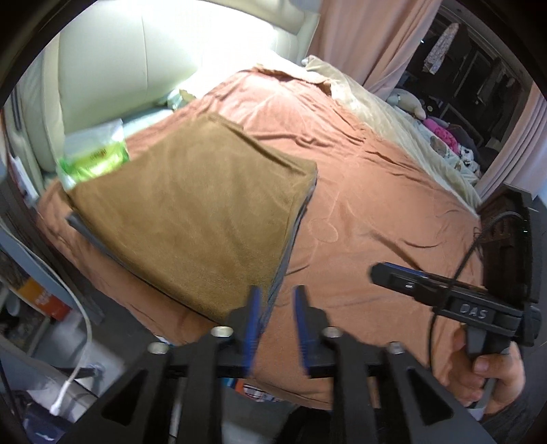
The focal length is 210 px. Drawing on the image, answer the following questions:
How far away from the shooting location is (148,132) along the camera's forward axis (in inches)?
15.08

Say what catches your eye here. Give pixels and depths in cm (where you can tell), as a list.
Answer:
- orange bedspread [375,191]: 53.8 cm
- folded brown cloth [190,211]: 20.0 cm
- beige blanket [393,113]: 95.1 cm
- cream padded headboard [153,61]

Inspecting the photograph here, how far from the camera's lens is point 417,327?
0.933 ft

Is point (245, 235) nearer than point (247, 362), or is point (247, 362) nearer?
point (247, 362)

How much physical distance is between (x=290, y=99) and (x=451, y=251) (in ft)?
2.34

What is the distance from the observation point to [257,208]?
22.1cm

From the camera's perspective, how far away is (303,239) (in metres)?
0.33

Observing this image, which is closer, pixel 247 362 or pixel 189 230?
pixel 247 362

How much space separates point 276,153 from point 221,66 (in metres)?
0.49

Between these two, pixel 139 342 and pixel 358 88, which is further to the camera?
pixel 358 88

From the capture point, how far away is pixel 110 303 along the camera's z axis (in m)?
0.53

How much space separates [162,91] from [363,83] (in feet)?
4.52

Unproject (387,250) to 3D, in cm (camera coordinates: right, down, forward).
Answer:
(23.0, 2.8, 38.4)

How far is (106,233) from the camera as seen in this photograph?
152 mm

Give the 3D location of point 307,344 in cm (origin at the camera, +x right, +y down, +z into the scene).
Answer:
(1.3, 4.2, 7.5)

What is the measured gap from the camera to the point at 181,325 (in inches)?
7.86

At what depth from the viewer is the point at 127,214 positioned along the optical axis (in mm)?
172

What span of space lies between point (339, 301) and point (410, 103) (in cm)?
166.7
